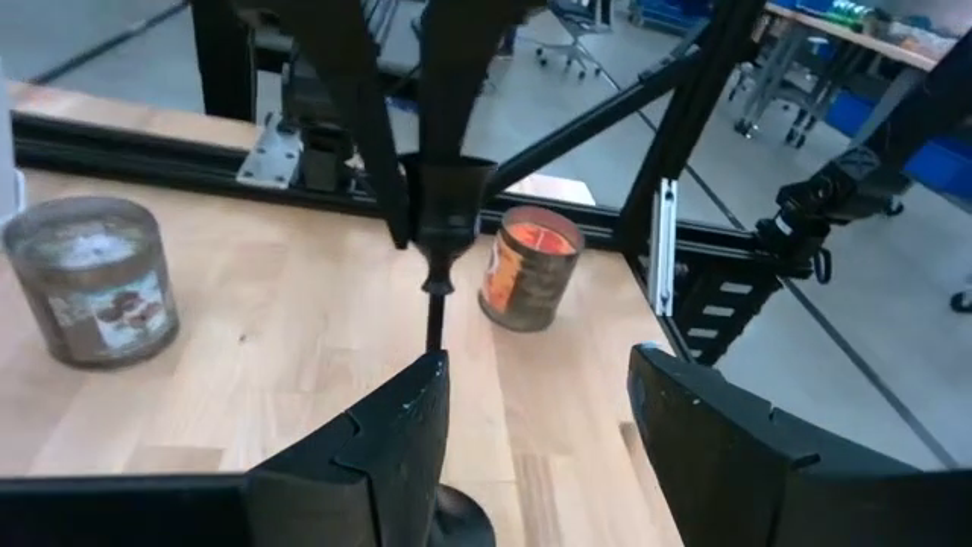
gripper tip distance to the can @ (x=82, y=242) = 31 centimeters.
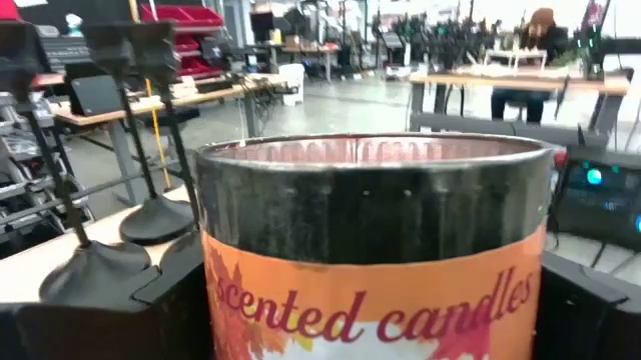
gripper tip distance to the round can @ (x=375, y=230) = 6 centimeters.
